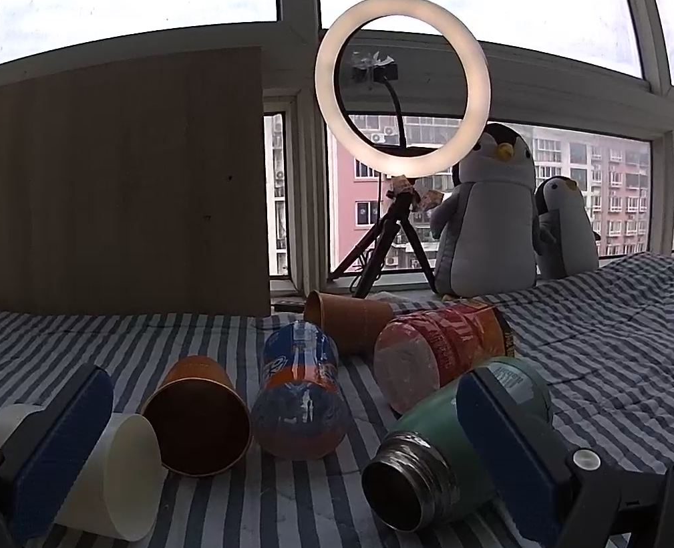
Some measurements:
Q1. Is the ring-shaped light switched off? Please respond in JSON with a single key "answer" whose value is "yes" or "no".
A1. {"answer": "no"}

Q2. What depth does the camera see the spot at (x=270, y=56) at (millimeters)? Just the number.
A2. 579

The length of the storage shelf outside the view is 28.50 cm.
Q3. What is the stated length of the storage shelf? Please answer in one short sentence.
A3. The stated length of the storage shelf is 28.50 cm.

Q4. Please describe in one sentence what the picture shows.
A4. Several cups, two bottles and a green flask lie on striped fabric in front of a gripper, with a lit ring light on a tripod and two plush penguins by the windows behind them.

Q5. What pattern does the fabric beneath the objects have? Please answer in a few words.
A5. Dark and light stripes

